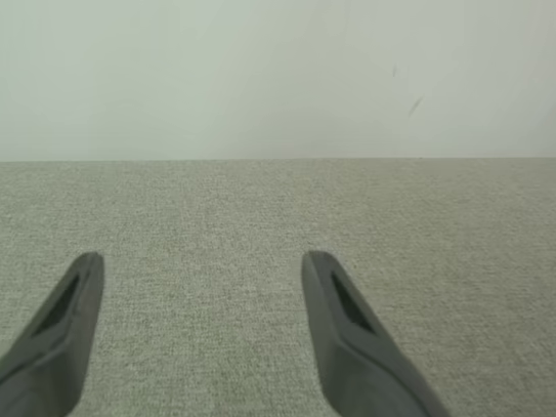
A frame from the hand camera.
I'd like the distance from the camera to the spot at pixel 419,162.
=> 39.3 centimeters
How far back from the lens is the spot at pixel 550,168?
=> 41.0 centimeters
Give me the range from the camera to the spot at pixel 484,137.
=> 58.9 centimeters
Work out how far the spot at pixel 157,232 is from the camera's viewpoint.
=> 25.2 centimeters
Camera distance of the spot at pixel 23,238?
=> 23.6 centimeters
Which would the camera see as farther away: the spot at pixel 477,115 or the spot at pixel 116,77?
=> the spot at pixel 477,115
